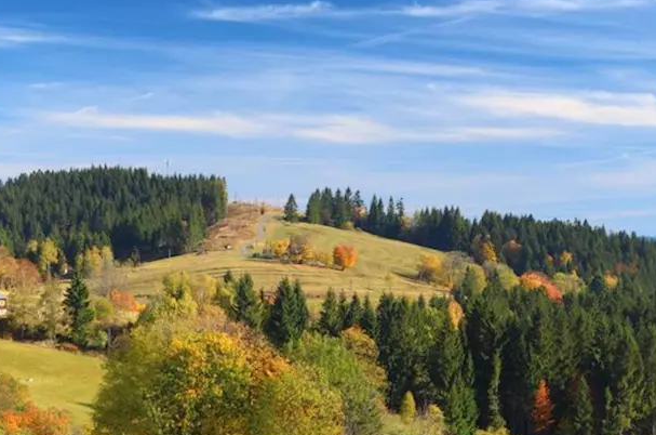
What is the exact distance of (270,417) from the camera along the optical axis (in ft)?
176

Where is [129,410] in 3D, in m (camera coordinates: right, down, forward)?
(-13.14, 12.77, 58.04)

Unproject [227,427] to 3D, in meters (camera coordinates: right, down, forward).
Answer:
(-6.33, 13.18, 55.61)

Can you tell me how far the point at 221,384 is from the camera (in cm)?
5577

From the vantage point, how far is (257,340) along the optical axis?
71989 millimetres

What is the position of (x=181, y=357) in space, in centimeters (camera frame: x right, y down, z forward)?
(-944, 898, 5673)

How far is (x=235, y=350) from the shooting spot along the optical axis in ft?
193

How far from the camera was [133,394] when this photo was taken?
57969 millimetres

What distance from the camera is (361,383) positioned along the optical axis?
7769 cm

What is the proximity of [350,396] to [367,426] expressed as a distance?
10.7ft

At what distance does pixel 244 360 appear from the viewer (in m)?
57.6

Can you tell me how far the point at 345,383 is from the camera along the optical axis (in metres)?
74.8

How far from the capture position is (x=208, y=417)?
55.7m
